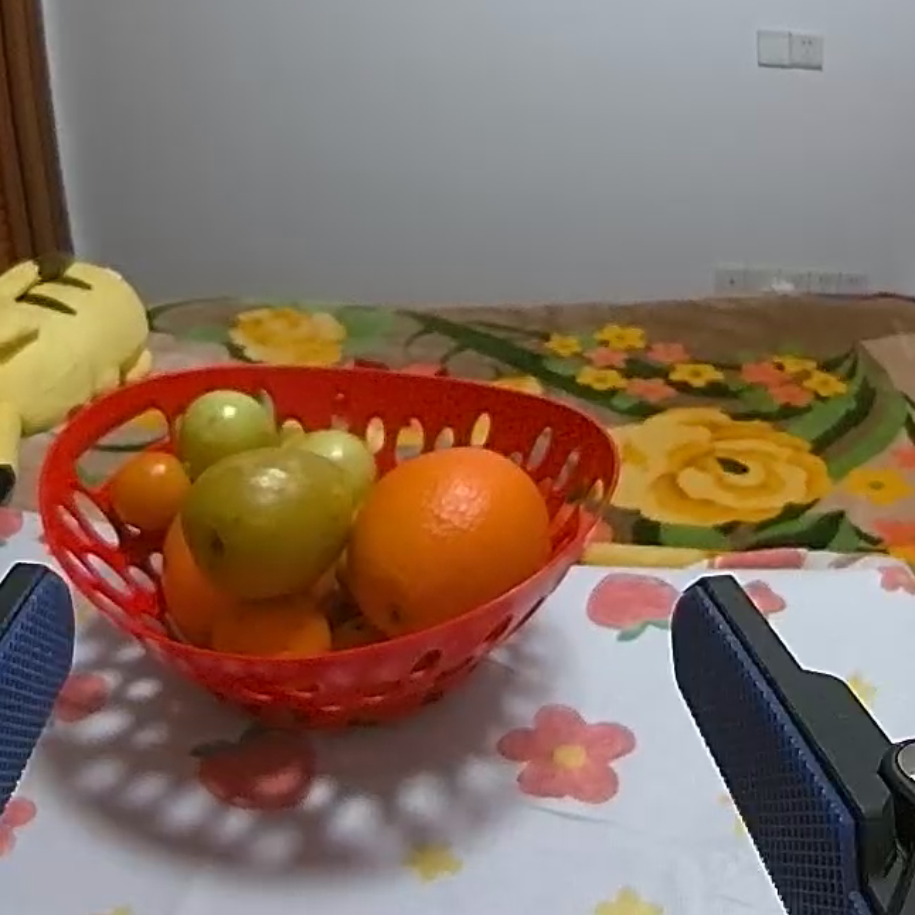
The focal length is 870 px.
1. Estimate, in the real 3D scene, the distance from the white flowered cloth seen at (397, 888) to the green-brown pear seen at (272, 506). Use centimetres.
14.7 cm
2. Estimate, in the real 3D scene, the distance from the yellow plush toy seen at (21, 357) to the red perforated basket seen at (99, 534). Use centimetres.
76.5 cm
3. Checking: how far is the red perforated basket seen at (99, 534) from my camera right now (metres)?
0.375 m
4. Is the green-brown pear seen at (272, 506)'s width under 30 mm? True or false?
false
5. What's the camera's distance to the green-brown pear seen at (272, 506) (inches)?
12.0 in
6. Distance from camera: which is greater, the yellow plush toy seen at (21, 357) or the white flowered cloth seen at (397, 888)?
the yellow plush toy
